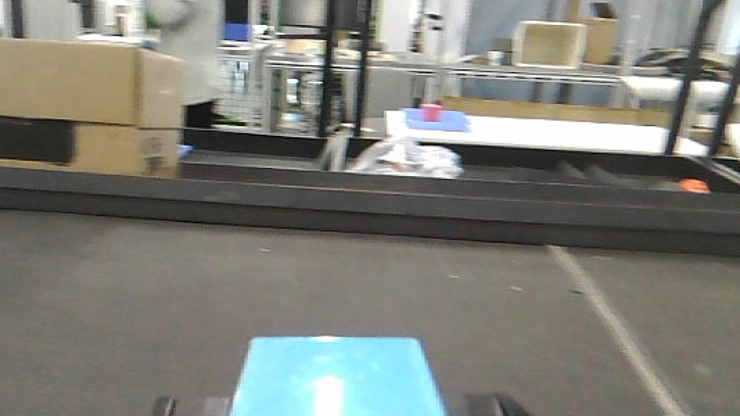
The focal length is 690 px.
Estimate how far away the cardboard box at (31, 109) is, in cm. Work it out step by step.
Physical size ≈ 21.2 cm
Opposite edges: (28, 166), (36, 40)
Size in pixels = √((36 − 28)² + (166 − 40)²) = 126 px
Depth = focal length × physical size / size in pixels = 690 × 21.2 / 126 = 116.1 cm
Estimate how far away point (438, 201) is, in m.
1.127
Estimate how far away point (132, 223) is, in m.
1.163
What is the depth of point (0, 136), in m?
1.179
